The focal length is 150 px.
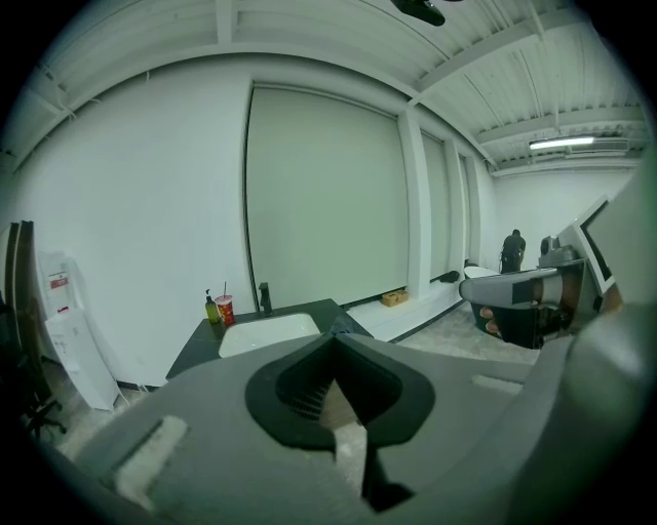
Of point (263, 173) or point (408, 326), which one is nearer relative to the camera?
point (263, 173)

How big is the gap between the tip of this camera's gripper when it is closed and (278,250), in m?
1.073

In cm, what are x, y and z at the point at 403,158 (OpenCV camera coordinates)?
(79.2, -108.3, 139.3)

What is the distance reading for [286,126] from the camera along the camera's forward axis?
973 mm

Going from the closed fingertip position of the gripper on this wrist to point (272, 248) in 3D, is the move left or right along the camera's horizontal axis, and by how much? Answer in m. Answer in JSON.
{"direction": "left", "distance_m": 0.428}

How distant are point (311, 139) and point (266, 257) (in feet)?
3.298

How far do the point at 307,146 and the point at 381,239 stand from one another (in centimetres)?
103.3

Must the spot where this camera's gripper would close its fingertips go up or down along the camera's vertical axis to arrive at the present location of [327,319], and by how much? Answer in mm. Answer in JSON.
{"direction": "down", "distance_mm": 247}

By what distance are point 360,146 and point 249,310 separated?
160.2 cm

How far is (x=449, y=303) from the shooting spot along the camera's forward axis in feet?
5.684

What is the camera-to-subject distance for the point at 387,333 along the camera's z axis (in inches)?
52.40

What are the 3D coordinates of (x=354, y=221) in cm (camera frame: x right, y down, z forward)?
(21.0, -31.8, 128.8)

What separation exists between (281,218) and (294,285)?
51.6cm

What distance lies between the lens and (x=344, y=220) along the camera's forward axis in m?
1.254

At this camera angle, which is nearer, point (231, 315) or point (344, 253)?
point (231, 315)

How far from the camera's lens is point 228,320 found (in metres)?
0.668

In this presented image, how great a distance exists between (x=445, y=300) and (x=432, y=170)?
66.06 inches

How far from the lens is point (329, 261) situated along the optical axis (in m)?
1.253

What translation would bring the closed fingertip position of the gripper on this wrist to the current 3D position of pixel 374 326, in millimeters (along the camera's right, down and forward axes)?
(376, 537, 1145)

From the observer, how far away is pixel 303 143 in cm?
104.3

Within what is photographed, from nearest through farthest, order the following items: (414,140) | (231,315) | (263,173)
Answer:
(231,315), (263,173), (414,140)

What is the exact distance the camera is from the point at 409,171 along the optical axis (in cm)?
138.4

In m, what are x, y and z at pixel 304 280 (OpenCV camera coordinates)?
(-0.203, 0.169, 1.201)

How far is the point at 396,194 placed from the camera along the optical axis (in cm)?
141.5

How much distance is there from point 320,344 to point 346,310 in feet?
4.518

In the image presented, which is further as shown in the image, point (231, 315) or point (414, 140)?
point (414, 140)

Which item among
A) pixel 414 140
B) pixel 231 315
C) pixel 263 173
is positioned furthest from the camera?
pixel 414 140
